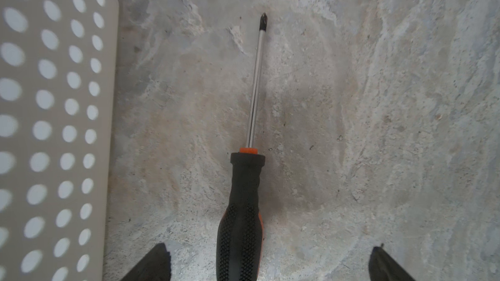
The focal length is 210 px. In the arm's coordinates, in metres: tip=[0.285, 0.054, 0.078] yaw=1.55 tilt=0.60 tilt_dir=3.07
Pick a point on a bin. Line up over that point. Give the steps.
Bin: pixel (35, 131)
Where the gripper would land: (279, 214)
Gap right in the picture ≈ -0.121 m
Gap up in the picture ≈ 0.050 m
Picture right, in the arm's axes = (cos(yaw), sin(yaw)) = (cos(1.55), sin(1.55)) = (0.021, 1.000)
Picture up, in the arm's axes = (-sin(yaw), cos(yaw)) = (-1.000, 0.021)
Move = gap right × picture right + gap up × picture up = -0.121 × (0.021, 1.000) + 0.050 × (-1.000, 0.021) = (-0.053, -0.120) m
Target = tip + move = (0.285, 0.054) + (-0.053, -0.120) = (0.232, -0.066) m
Distance to move = √((-0.053)² + (-0.120)²) = 0.131 m
Lined up already (within 0.02 m)? 0.131 ≥ 0.02, so no
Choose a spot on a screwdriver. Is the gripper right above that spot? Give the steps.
Screwdriver: pixel (241, 246)
Where the gripper would land: (279, 214)
Gap right in the picture ≈ -0.025 m
Gap up in the picture ≈ -0.012 m
Picture right, in the arm's axes = (cos(yaw), sin(yaw)) = (cos(1.55), sin(1.55)) = (0.021, 1.000)
Picture up, in the arm's axes = (-sin(yaw), cos(yaw)) = (-1.000, 0.021)
Move = gap right × picture right + gap up × picture up = -0.025 × (0.021, 1.000) + (-0.012) × (-1.000, 0.021) = (0.011, -0.025) m
Target = tip + move = (0.285, 0.054) + (0.011, -0.025) = (0.296, 0.029) m
Distance to move = √(0.011² + (-0.025)²) = 0.027 m
Lined up (within 0.02 m)? 0.027 ≥ 0.02, so no
